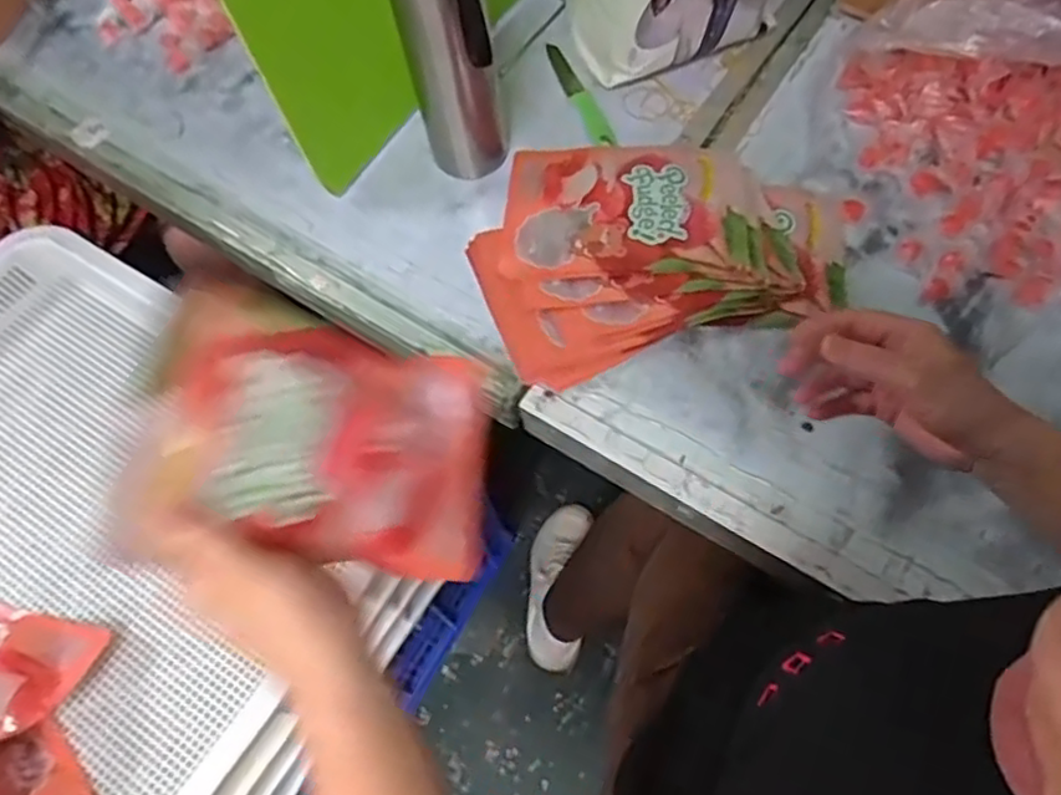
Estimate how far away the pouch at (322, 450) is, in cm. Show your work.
Edge pixels: (159, 379), (483, 495)
True size ~ 21.5 cm
Apparent size = sqrt((483 - 159)**2 + (495 - 379)**2) = 344 px
Focal length ~ 750 px
Distance from the camera = focal length * true size / apparent size = 750 * 21.5 / 344 = 46.9 cm
